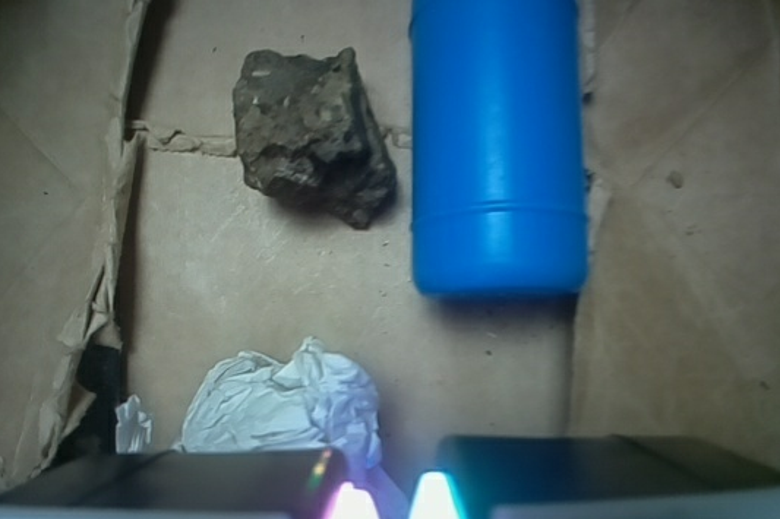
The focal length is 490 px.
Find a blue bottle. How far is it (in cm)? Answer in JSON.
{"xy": [498, 168], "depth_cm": 8.8}
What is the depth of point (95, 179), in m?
0.121
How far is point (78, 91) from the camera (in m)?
0.122
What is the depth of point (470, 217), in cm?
8.9
